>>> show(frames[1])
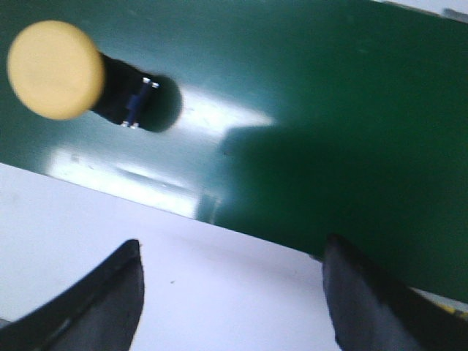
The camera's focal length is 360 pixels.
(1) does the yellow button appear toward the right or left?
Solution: left
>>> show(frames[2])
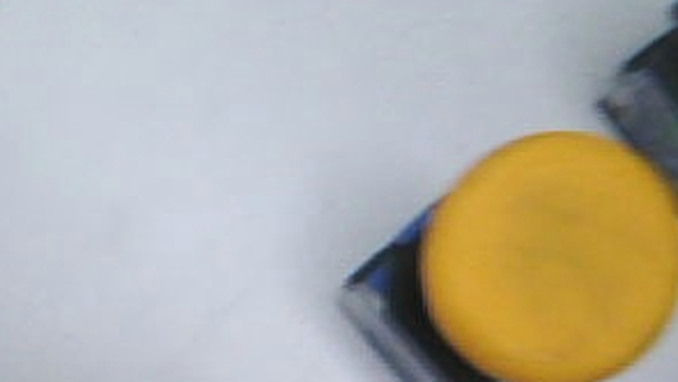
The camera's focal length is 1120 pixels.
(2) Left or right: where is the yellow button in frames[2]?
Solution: right
